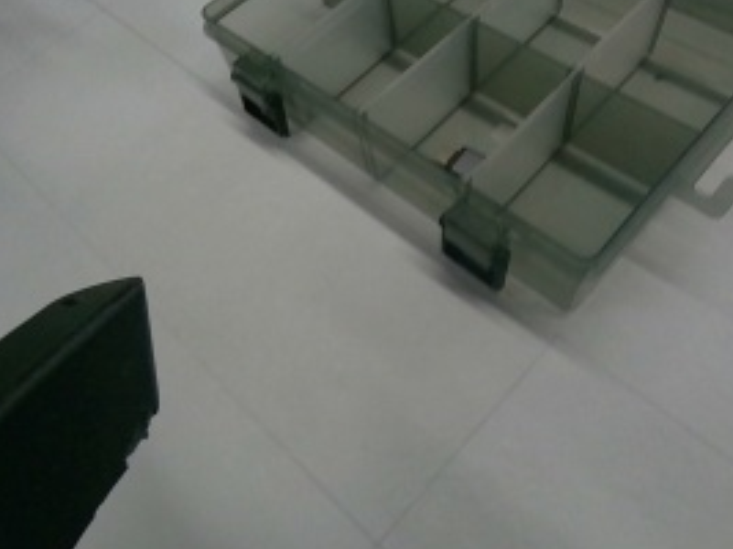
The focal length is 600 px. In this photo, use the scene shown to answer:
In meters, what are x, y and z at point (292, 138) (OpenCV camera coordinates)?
(-0.033, -0.061, 0.270)

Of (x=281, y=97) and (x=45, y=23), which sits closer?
(x=281, y=97)

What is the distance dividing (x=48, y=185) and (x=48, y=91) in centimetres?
6.3

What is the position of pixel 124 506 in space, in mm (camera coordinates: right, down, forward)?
(-82, 79, 206)

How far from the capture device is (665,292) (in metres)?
0.209

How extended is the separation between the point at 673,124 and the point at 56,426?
0.197 meters

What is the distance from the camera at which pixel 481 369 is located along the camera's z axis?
207mm

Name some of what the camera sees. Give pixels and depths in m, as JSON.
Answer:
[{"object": "box", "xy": [522, 89], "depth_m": 0.238}]

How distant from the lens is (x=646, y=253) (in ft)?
0.711

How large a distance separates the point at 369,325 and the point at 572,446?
0.082 meters

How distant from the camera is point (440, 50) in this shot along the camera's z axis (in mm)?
226

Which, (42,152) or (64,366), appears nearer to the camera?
(64,366)

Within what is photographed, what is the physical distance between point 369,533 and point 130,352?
5.17 inches

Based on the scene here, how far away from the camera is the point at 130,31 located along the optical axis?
1.066ft

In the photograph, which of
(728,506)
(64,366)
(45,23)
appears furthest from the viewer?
(45,23)

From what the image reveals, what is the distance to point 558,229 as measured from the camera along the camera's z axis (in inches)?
8.92

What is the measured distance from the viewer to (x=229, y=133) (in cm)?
27.9

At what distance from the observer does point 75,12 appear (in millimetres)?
341
